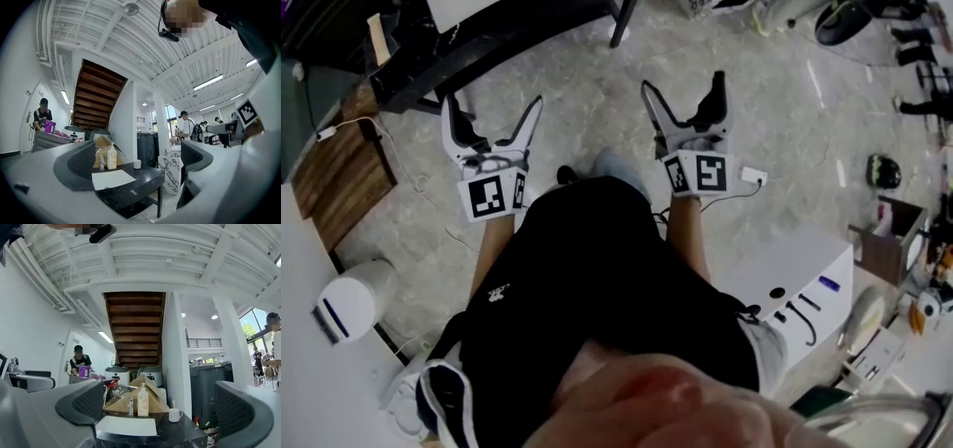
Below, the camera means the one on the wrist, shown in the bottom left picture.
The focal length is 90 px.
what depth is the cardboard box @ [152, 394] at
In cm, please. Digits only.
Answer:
84.1
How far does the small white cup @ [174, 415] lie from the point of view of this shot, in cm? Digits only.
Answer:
56.3
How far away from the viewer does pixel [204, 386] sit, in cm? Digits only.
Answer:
100.6
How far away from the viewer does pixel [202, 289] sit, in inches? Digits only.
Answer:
55.3
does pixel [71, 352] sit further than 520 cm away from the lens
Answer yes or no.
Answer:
No.
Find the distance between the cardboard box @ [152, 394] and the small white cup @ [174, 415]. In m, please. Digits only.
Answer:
0.308
